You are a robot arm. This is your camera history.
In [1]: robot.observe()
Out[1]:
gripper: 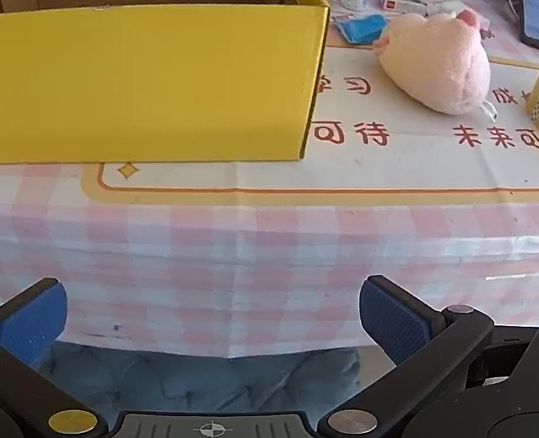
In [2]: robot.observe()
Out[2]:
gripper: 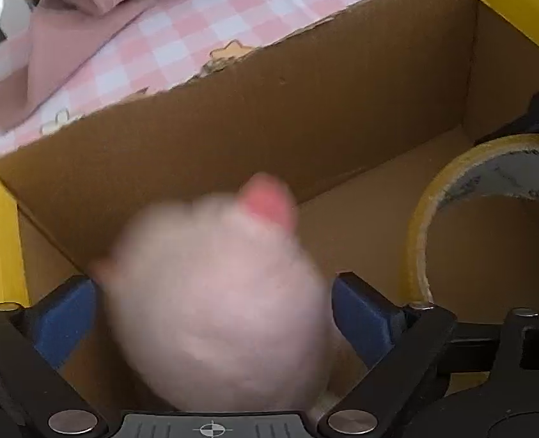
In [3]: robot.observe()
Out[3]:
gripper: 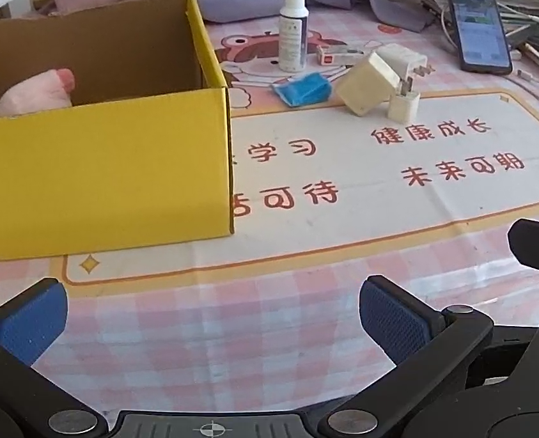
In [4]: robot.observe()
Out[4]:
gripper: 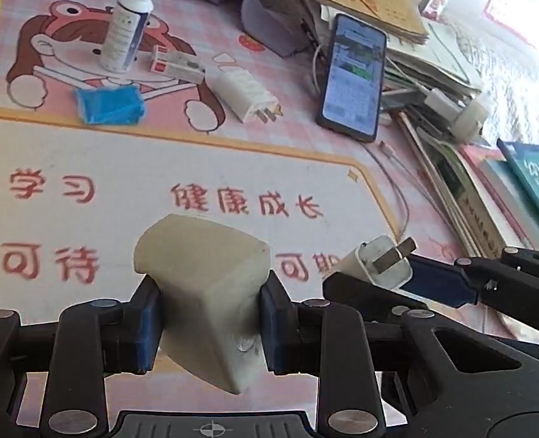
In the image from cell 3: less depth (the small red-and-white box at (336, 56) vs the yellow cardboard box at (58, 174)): the yellow cardboard box
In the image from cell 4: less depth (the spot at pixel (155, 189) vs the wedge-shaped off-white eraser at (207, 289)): the wedge-shaped off-white eraser at (207, 289)
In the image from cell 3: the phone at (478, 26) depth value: 0.57 meters
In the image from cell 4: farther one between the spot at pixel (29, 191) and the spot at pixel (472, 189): the spot at pixel (472, 189)
